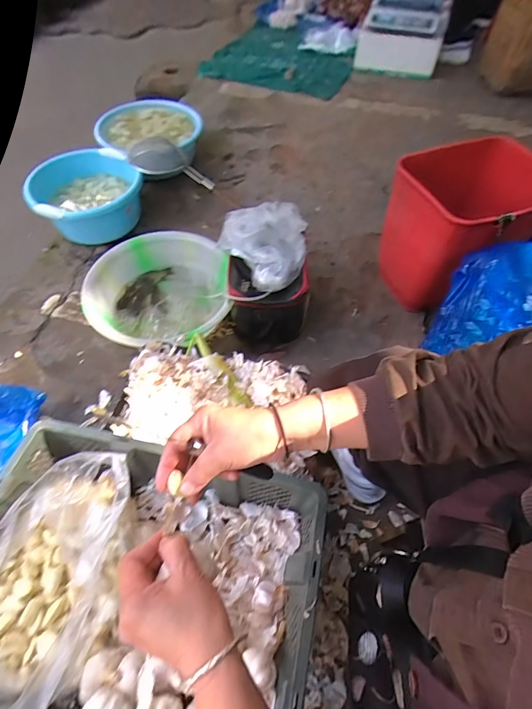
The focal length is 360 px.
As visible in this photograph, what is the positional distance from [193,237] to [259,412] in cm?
81.8

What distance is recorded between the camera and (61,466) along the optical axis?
51.9 cm

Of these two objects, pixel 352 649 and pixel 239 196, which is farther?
pixel 239 196

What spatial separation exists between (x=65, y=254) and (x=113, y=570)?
1035mm

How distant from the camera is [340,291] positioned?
1.086 meters

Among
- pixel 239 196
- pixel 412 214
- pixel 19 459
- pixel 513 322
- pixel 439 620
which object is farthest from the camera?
pixel 239 196

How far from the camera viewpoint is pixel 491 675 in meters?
0.249

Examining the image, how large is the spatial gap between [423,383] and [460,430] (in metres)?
0.051

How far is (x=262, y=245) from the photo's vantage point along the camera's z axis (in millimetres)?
900

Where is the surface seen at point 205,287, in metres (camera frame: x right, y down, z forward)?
(-0.178, -0.198, 1.064)

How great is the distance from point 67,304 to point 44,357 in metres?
0.185

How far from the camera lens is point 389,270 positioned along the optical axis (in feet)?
3.729

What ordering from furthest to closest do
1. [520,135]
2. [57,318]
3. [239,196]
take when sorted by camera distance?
[520,135], [239,196], [57,318]

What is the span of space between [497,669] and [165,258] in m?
1.067

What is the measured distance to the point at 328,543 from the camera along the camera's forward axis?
72.8cm

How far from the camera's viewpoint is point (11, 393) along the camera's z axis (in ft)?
2.853

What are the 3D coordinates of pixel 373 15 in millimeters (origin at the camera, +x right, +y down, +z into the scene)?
(614, -1931, 2054)

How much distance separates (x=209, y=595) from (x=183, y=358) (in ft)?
1.833

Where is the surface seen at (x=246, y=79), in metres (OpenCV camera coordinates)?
(-0.108, -1.529, 2.004)

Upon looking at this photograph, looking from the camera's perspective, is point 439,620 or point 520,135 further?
point 520,135

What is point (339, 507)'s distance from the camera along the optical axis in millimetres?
764

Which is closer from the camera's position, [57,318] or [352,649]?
[352,649]

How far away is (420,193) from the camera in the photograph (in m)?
0.824
